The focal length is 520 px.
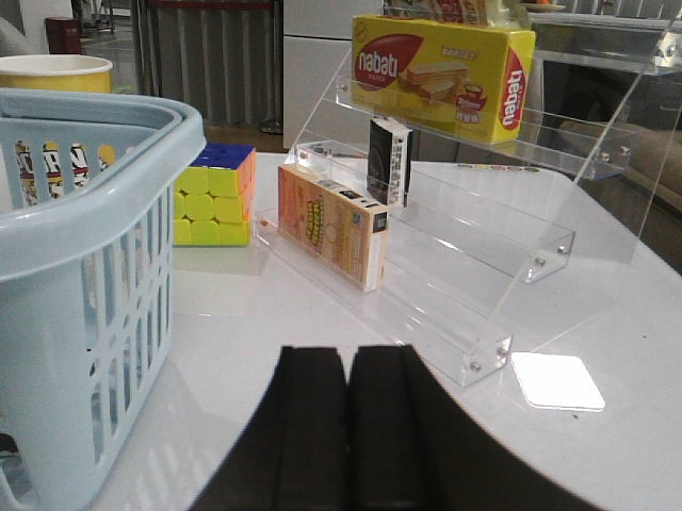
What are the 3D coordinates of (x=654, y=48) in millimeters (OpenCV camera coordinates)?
(227, -140, 379)

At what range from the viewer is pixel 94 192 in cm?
20.0

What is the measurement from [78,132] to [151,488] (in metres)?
0.233

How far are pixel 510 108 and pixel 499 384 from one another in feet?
0.750

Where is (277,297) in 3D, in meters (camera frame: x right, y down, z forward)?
(-0.056, 0.051, 0.489)

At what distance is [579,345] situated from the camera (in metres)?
0.446

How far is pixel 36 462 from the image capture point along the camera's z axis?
244 millimetres

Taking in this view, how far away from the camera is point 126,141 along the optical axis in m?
0.361

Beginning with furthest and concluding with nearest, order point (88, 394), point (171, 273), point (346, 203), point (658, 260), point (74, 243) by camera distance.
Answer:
point (658, 260)
point (346, 203)
point (171, 273)
point (88, 394)
point (74, 243)

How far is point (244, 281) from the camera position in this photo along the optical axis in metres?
0.513

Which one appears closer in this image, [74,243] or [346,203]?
[74,243]

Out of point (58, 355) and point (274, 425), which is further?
point (58, 355)

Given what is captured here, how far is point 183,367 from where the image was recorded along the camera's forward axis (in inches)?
15.49

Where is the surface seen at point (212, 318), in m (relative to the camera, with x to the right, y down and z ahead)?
(-0.108, 0.065, 0.453)

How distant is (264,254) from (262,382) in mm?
203

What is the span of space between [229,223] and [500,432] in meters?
0.341

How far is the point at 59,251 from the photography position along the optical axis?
18.5 centimetres

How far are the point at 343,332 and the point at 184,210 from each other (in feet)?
0.748

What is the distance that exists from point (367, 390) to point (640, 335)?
45.5 centimetres

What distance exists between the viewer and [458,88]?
461 millimetres

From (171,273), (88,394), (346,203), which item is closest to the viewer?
(88,394)

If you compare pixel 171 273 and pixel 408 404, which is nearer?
pixel 408 404

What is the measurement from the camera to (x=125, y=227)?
21.2cm
